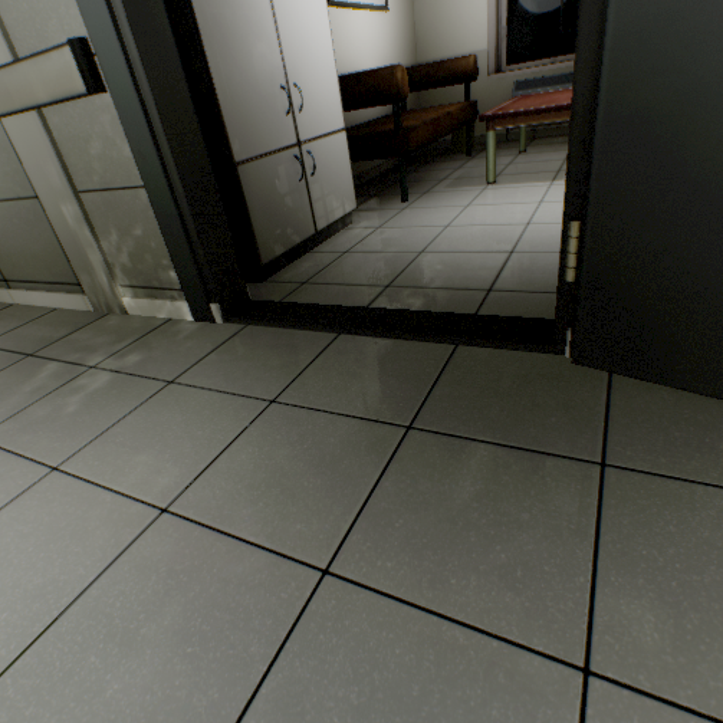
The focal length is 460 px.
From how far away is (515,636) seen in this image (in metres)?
0.82

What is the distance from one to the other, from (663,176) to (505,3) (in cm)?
550

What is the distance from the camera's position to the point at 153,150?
1.85 metres

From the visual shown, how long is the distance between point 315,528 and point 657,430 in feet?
2.97

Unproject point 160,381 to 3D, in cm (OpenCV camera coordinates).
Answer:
(-80, 8, 181)

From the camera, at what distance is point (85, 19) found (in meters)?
1.67

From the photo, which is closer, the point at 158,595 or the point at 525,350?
the point at 158,595

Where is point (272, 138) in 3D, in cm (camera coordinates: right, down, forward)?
(-49, -122, 251)

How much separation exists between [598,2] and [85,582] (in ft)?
5.87

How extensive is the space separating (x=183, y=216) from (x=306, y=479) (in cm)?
137

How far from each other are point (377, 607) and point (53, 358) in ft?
6.63

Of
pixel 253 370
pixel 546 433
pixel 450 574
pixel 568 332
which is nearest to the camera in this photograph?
pixel 450 574

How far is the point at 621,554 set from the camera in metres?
0.93

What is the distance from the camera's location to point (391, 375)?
63.1 inches

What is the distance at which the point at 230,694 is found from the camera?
31.4 inches

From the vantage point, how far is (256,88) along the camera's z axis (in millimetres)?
2363

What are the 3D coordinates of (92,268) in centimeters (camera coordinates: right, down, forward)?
(-145, -50, 244)

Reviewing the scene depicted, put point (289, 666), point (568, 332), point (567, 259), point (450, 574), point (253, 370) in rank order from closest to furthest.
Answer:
1. point (289, 666)
2. point (450, 574)
3. point (567, 259)
4. point (568, 332)
5. point (253, 370)

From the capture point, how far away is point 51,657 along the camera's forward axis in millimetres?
898

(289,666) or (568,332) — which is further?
(568,332)

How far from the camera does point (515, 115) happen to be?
3.51 meters

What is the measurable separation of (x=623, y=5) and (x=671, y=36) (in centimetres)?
12

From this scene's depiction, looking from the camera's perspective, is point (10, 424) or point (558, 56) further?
point (558, 56)
